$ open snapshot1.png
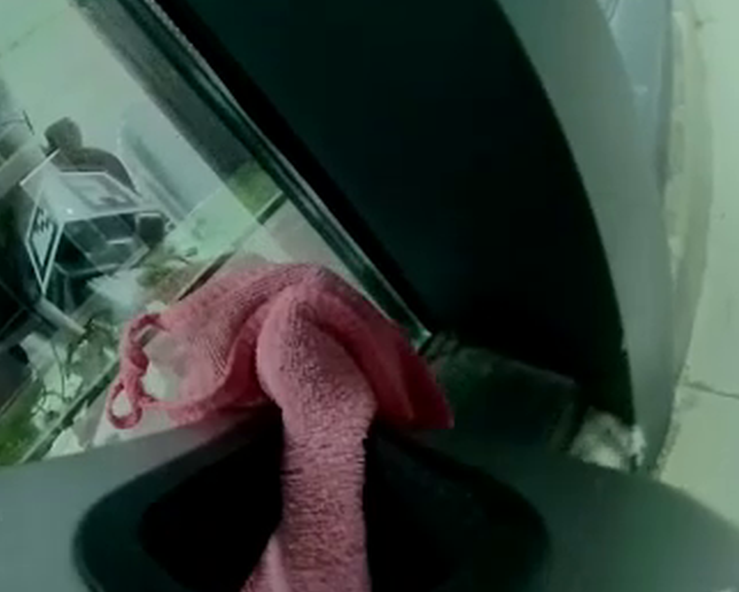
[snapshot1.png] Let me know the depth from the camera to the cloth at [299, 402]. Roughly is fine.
The camera is 10cm from the cloth at [299, 402].
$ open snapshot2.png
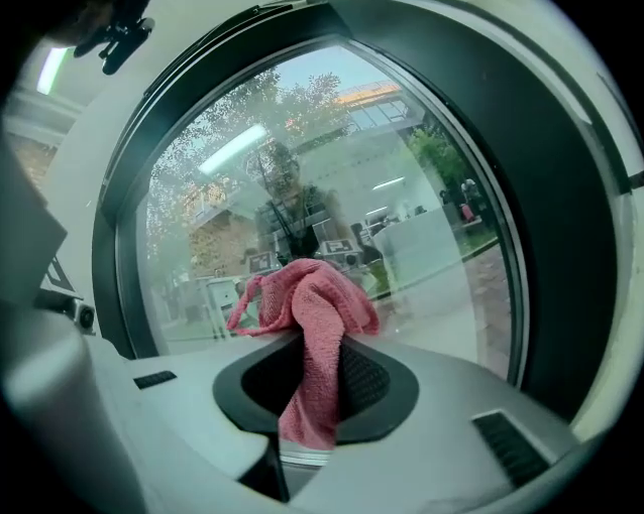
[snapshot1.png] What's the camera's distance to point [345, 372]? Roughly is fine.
11cm from the camera.
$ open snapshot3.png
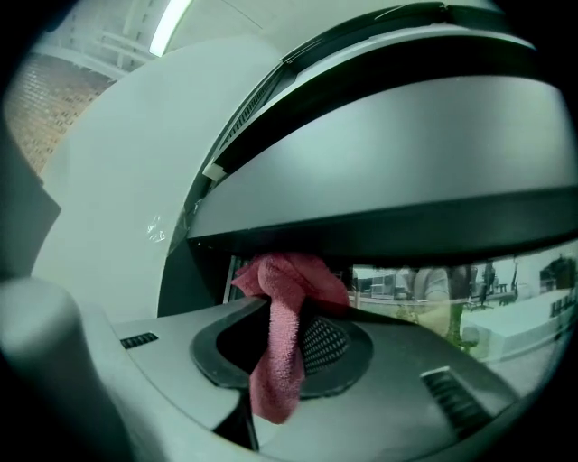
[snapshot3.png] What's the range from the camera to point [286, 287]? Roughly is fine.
I'd say 9cm.
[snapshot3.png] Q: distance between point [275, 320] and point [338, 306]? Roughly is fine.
About 5cm apart.
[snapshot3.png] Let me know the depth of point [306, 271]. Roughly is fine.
About 10cm from the camera.
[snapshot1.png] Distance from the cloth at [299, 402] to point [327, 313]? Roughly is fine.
Around 3cm.
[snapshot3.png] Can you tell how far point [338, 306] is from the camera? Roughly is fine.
It's 8cm away.
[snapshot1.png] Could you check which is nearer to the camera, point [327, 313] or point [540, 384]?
point [327, 313]
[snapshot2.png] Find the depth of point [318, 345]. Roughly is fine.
9cm from the camera.
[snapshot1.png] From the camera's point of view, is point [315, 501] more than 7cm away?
yep
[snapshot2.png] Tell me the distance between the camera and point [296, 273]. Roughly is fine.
Point [296, 273] sits about 11cm away.
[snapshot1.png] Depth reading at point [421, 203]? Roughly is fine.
The depth is 11cm.
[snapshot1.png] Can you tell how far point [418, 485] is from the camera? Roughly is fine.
About 8cm from the camera.
